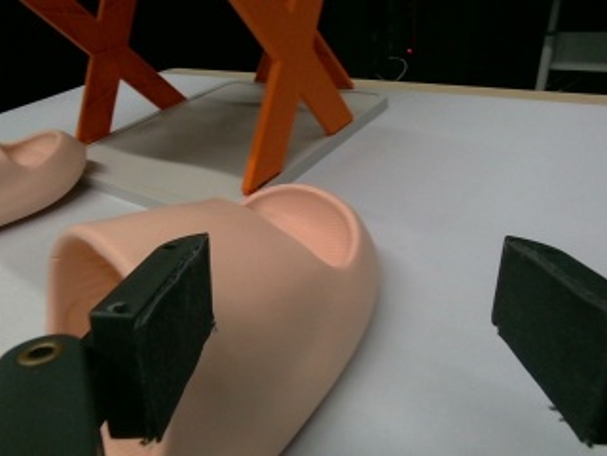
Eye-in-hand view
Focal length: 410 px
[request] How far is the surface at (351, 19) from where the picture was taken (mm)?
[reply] 1671 mm.
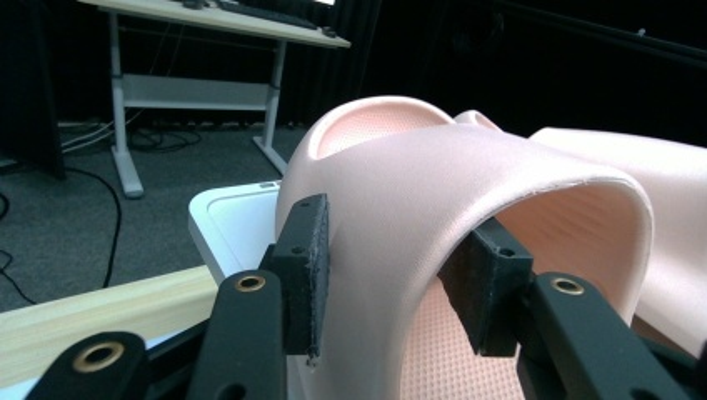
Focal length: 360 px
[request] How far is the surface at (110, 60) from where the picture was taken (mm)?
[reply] 1459 mm.
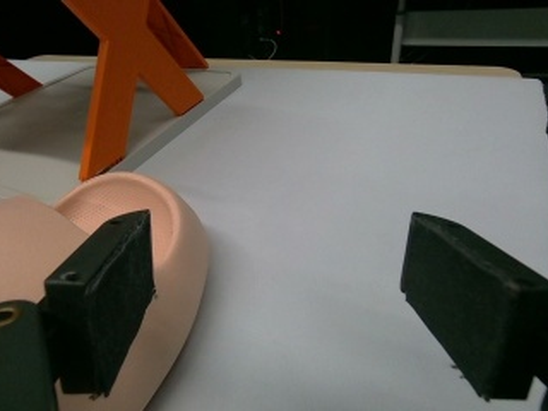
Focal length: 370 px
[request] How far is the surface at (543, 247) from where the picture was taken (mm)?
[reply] 189 mm.
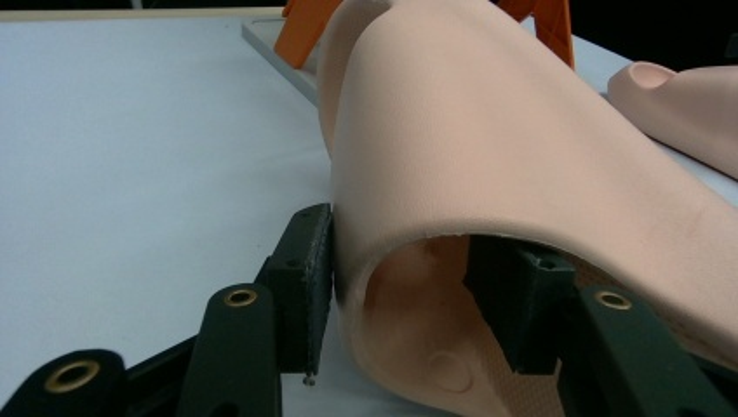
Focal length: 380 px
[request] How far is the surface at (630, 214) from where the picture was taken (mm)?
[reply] 87 mm.
